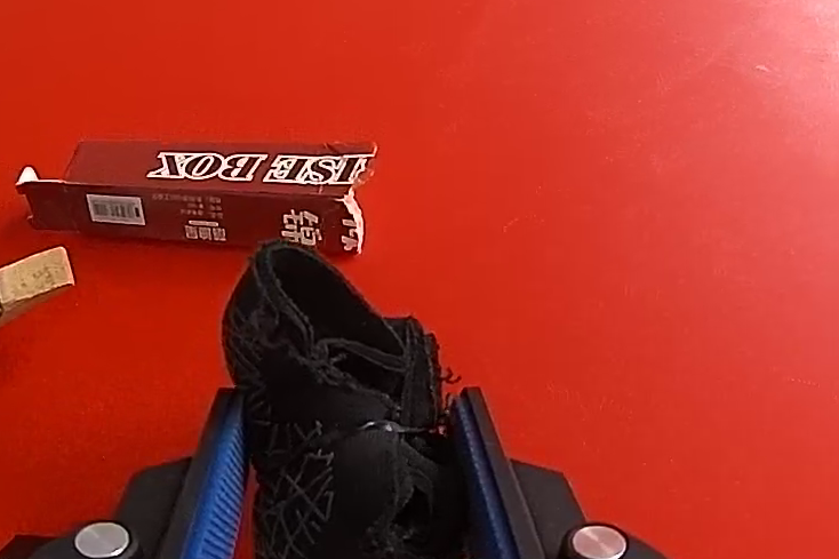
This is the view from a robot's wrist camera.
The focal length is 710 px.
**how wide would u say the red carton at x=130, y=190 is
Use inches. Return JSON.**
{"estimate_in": 0.9}

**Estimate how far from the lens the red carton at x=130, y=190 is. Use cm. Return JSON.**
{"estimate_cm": 17.1}

